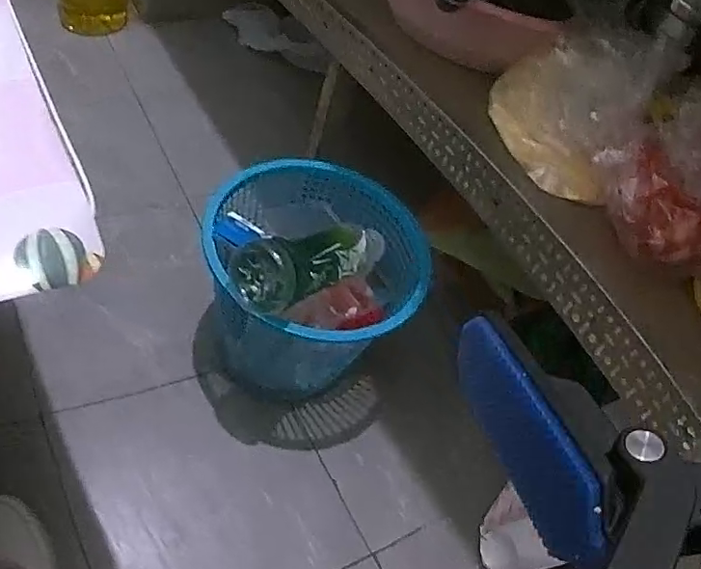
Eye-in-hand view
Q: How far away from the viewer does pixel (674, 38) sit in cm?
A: 66.0
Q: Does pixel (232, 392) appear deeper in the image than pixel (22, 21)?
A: Nope
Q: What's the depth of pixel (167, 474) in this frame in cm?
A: 65.4
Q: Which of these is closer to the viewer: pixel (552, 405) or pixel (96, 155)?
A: pixel (552, 405)
